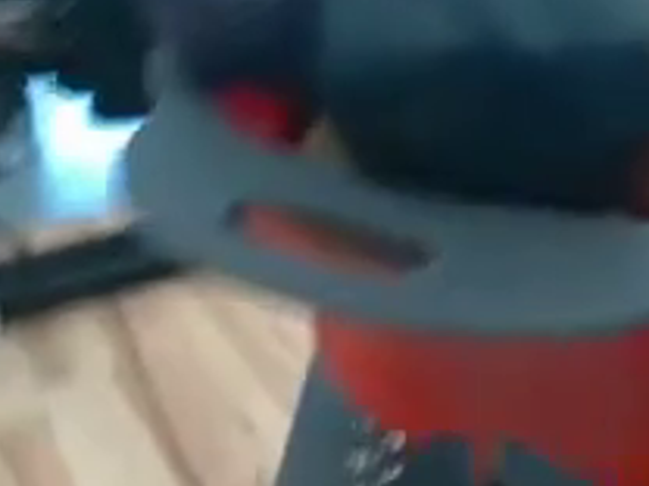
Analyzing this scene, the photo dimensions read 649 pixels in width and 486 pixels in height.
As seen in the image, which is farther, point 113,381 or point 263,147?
point 113,381

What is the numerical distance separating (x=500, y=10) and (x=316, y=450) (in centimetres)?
12.7

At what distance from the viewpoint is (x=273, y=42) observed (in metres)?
0.194

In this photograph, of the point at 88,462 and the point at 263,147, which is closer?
the point at 263,147

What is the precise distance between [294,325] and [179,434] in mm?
129

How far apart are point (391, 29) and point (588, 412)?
80 mm

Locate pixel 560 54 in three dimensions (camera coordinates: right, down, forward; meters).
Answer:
(0.035, -0.028, 0.150)

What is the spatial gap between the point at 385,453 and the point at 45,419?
38.1 centimetres

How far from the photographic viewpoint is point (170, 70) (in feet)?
0.682

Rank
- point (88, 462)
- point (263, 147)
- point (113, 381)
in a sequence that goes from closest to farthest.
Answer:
point (263, 147) < point (88, 462) < point (113, 381)

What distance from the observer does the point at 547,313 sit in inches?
5.26

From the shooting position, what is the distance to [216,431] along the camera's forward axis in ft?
1.759

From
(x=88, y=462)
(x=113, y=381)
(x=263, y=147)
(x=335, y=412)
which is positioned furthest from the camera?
(x=113, y=381)

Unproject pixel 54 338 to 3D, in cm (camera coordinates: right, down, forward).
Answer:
(-17.2, 6.2, 66.4)

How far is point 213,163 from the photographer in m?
0.175

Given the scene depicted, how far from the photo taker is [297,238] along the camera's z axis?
161mm

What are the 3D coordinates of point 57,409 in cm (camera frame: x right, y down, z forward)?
(-14.9, 9.5, 57.7)

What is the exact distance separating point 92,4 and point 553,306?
8.11 inches

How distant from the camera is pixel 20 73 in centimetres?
30.5

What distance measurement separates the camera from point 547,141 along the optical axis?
15.5 centimetres

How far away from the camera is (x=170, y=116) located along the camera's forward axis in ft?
0.625

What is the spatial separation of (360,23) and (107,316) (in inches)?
21.68
